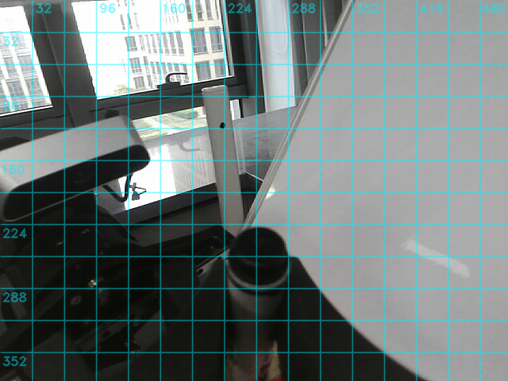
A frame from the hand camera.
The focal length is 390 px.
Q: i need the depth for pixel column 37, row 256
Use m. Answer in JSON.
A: {"result_m": 0.202}
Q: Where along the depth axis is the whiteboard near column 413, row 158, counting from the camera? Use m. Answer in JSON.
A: {"result_m": 0.429}
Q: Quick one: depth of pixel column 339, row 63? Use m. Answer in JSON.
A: {"result_m": 0.576}
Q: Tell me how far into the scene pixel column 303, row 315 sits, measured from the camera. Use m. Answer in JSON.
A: {"result_m": 0.082}
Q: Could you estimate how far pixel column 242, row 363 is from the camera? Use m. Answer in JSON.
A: {"result_m": 0.103}
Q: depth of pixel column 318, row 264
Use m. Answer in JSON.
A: {"result_m": 0.489}
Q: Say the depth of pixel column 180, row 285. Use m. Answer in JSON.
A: {"result_m": 0.199}
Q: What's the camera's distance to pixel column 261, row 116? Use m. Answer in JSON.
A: {"result_m": 1.789}
